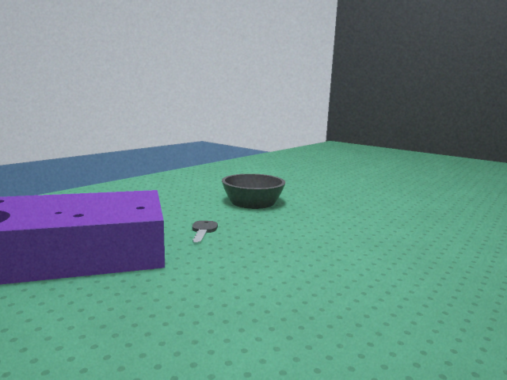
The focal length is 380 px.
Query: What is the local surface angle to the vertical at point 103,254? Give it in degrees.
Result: 0°
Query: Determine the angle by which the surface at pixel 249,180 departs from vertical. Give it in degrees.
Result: 20°
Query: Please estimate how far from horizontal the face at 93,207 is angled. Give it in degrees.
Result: 0°
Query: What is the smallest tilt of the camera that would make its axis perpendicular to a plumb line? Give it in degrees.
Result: 15°
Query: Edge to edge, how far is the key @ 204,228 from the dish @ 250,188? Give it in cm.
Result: 5.7 centimetres
